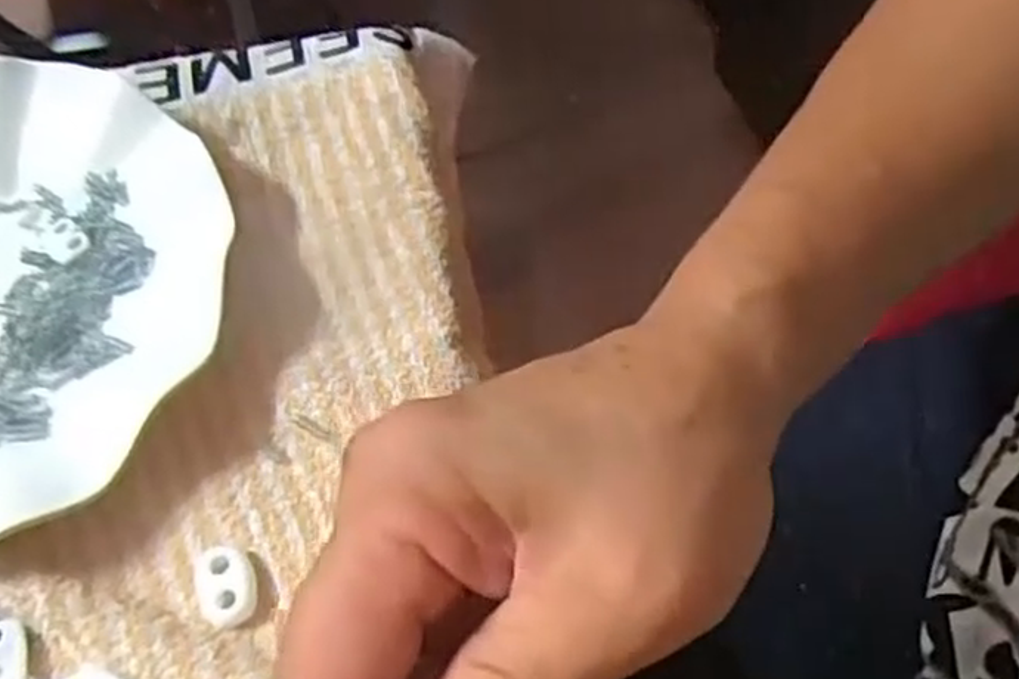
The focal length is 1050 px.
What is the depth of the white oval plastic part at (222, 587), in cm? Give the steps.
Opposite edges: (226, 546), (226, 629)
Physical size ≈ 2.3 cm
Size in the image = 629 - 546 = 83 px
Distance from the camera = focal length · physical size / size in the image = 1050 · 2.3 / 83 = 29.1 cm
